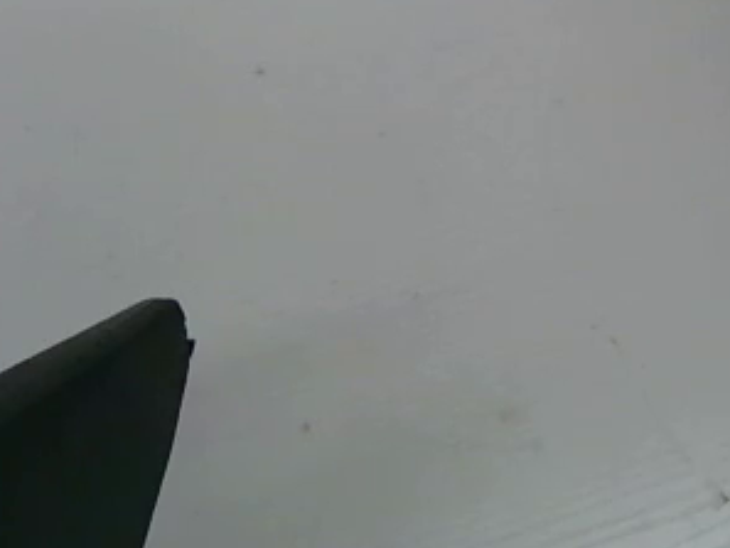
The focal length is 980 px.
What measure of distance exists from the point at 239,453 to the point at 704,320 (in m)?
0.15

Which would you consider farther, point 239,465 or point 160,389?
point 239,465

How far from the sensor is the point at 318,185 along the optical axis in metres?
0.35

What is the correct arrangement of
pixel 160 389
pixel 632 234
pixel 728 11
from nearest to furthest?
pixel 160 389 → pixel 632 234 → pixel 728 11

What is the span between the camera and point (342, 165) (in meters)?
0.36

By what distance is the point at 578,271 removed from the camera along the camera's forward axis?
31.9cm

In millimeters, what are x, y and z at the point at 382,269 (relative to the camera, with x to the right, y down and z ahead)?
(6, -2, 329)

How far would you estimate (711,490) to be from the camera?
274mm

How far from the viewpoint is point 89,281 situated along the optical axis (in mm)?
340

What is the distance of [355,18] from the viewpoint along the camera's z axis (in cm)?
39.9

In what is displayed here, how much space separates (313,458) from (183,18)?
20.5 cm

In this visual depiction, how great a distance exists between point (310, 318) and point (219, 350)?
0.098 feet

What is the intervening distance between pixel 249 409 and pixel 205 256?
2.40 inches

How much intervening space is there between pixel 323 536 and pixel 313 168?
0.441 ft

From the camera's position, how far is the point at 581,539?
0.27m

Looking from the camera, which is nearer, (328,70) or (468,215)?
(468,215)

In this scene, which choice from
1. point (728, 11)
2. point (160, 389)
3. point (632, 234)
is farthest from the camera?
point (728, 11)

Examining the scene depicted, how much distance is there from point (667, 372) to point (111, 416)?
0.21 metres

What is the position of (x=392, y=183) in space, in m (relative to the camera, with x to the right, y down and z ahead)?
(0.010, -0.033, 0.349)

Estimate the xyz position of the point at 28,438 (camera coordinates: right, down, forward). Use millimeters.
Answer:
(-34, 17, 107)

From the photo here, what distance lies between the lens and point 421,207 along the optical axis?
341 millimetres

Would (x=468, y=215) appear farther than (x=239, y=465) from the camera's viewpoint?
Yes

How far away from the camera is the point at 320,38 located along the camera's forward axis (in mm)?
394
